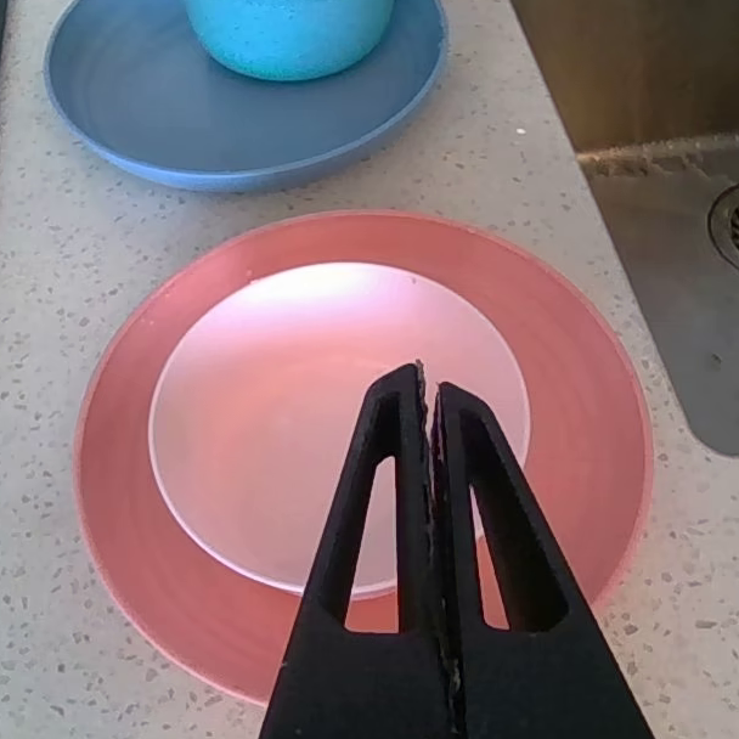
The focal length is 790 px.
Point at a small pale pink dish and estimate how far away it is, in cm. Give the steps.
Location: (274, 367)
Edge pixels: (165, 503), (481, 314)
Apparent size = √((481 - 165)² + (503 - 314)²) = 368 px
Actual size ≈ 10.9 cm
Depth = focal length · actual size / apparent size = 790 · 10.9 / 368 = 23.4 cm
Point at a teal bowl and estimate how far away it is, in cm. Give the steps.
Location: (289, 33)
Edge pixels: (195, 32), (384, 32)
Apparent size = 384 - 195 = 189 px
Actual size ≈ 8.9 cm
Depth = focal length · actual size / apparent size = 790 · 8.9 / 189 = 37.2 cm
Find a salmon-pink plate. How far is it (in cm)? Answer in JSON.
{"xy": [214, 616], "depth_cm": 23.4}
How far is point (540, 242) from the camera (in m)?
0.331
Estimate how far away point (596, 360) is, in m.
0.269
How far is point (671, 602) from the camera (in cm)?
25.7
